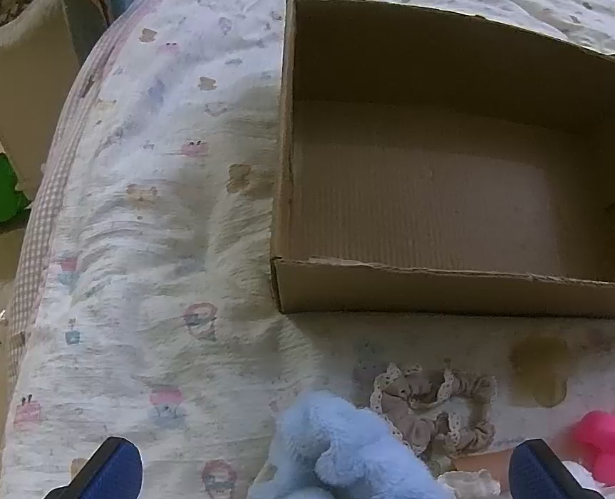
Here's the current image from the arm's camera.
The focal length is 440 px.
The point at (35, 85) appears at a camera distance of 0.678 m.
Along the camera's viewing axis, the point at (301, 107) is 0.341 m out.
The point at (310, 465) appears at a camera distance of 0.171 m.
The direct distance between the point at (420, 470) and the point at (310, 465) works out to 0.048 m.
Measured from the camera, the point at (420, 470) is 0.165 m away.
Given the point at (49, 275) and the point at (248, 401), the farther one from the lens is the point at (49, 275).
